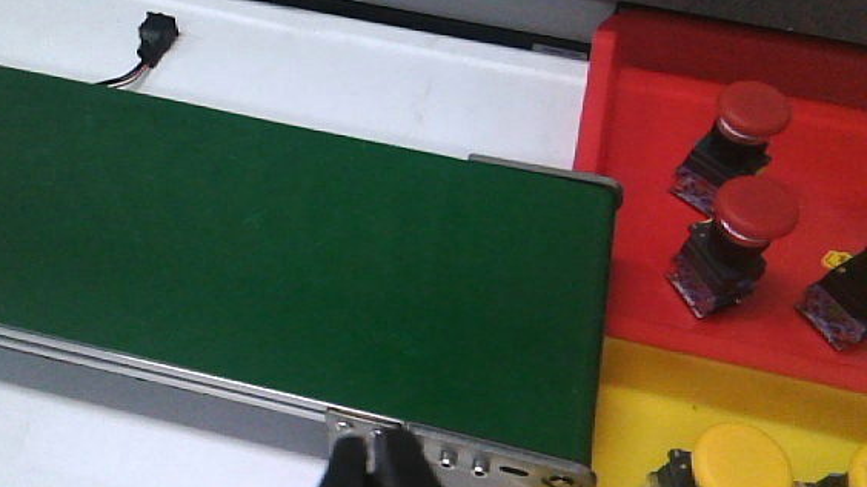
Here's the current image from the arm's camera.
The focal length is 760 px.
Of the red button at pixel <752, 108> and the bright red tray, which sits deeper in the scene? That's the bright red tray.
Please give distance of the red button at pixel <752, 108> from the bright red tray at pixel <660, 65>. Around 127 mm.
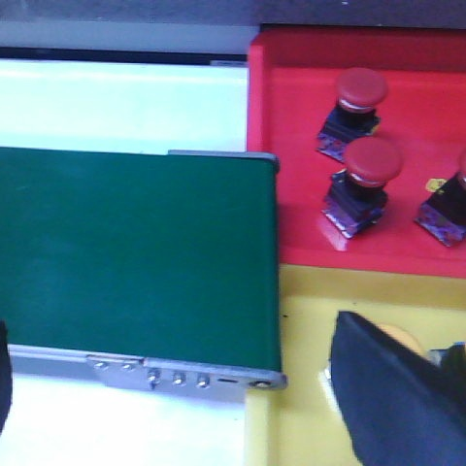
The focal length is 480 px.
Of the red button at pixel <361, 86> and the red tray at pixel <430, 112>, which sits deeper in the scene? That's the red tray.
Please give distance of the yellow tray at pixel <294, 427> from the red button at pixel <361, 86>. Around 245 mm.
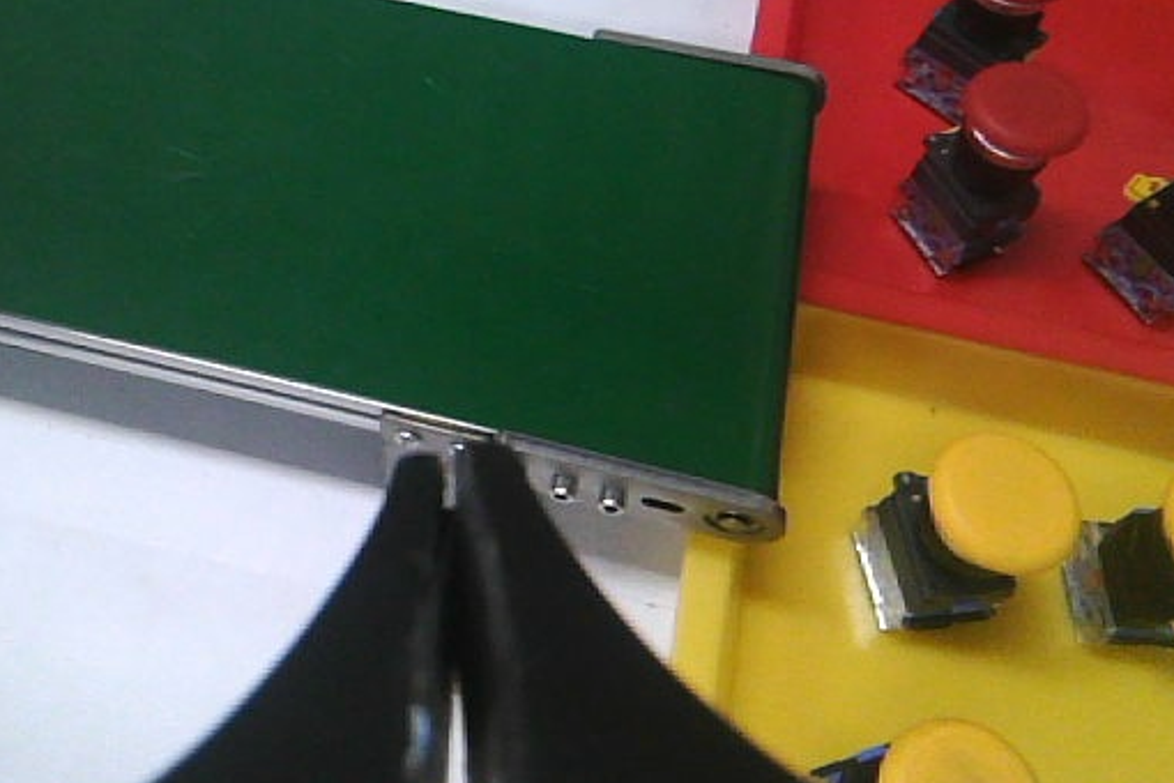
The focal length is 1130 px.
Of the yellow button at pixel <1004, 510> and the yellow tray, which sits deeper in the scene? That's the yellow tray.
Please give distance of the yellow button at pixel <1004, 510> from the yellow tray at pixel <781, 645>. Around 87 mm.
